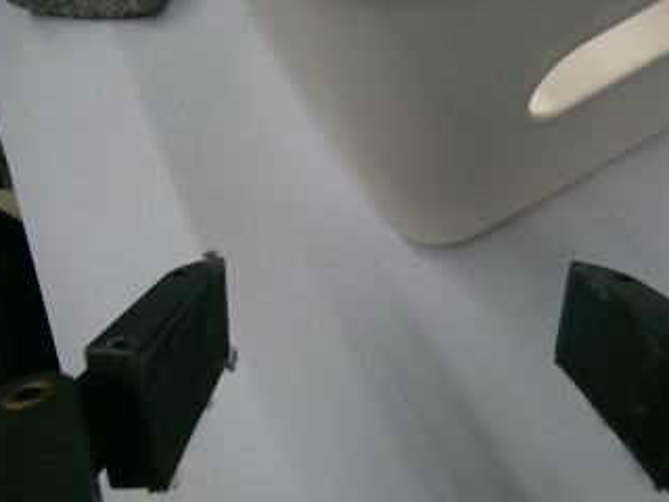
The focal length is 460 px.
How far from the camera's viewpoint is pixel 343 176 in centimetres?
24.7

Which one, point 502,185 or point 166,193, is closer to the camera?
point 502,185

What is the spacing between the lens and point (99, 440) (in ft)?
0.23

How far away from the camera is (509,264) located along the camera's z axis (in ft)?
0.69

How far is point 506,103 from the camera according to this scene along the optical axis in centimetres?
12.7

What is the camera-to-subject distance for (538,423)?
7.15 inches

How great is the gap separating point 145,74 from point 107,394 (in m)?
0.30

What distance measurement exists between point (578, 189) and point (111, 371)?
0.21m

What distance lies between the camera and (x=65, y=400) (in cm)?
6.3

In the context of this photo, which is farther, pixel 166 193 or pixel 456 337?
pixel 166 193

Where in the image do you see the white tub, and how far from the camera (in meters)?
(490, 103), 0.125 meters

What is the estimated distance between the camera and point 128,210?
0.27m

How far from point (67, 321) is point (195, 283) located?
20.7 centimetres

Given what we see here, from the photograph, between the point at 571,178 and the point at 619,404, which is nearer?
the point at 619,404

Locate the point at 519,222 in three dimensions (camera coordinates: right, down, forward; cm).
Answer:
(8.9, -1.4, 21.5)

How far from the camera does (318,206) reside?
0.24 meters

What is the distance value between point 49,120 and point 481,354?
0.32 m

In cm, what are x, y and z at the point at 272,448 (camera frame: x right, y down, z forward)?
(-2.7, 8.8, 20.2)
